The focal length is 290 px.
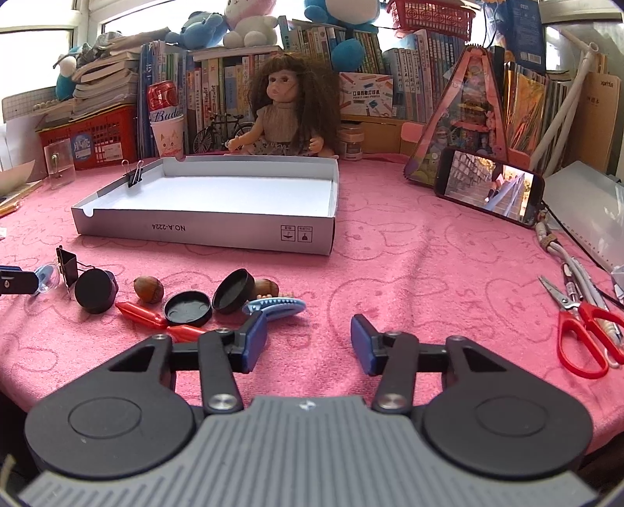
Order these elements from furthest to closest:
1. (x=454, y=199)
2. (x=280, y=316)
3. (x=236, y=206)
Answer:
(x=454, y=199) → (x=236, y=206) → (x=280, y=316)

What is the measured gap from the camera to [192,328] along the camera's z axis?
0.16m

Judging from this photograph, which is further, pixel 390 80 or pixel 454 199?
pixel 390 80

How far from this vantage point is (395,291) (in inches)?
7.92

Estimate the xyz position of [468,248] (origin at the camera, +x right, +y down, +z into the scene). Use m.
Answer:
(0.165, 0.000, 0.270)

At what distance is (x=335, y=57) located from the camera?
1.734 ft

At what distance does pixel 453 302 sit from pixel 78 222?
0.39 m

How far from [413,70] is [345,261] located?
1.723 ft

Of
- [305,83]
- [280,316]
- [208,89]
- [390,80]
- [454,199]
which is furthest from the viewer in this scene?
[208,89]

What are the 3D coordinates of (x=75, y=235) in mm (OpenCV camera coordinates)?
(-285, -17, 270)

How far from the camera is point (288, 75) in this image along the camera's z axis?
46.0 centimetres

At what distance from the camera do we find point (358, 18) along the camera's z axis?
526 mm

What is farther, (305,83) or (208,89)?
(208,89)

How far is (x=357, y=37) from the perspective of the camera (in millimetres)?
522

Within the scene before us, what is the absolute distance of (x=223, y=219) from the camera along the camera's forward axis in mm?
239

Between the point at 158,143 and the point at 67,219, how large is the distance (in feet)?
1.00

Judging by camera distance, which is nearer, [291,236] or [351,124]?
[291,236]

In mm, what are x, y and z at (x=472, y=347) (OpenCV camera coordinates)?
(52, 31, 78)

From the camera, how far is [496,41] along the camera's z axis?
1.534ft

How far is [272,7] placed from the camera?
1.757 ft

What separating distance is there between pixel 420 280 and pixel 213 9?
2.869 feet

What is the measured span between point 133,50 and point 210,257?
0.66m

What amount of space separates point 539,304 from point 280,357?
8.55 inches
